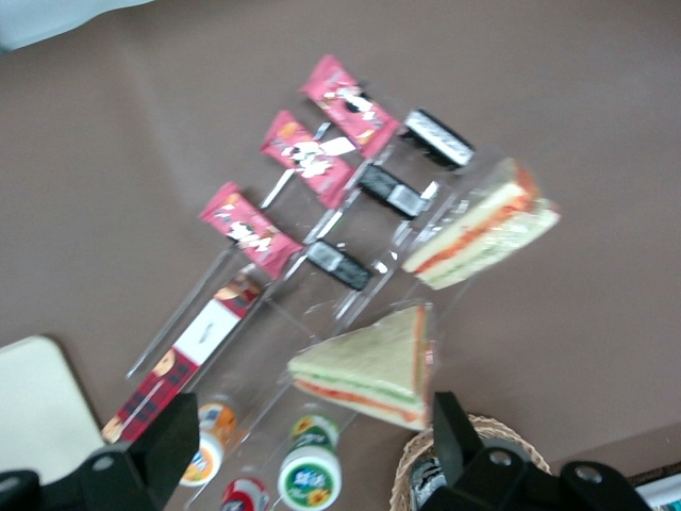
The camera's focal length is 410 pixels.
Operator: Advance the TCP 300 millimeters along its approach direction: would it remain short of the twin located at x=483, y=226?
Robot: no
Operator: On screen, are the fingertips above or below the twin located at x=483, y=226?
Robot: below
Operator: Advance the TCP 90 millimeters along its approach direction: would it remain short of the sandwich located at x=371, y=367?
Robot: yes
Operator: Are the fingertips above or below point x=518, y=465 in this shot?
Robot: above
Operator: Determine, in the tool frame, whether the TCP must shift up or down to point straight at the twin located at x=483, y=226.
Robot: up
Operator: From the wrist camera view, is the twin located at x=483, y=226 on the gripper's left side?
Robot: no
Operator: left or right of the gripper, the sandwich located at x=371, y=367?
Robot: right
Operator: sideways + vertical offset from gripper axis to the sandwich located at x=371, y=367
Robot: right by 32 millimeters, then down by 73 millimeters
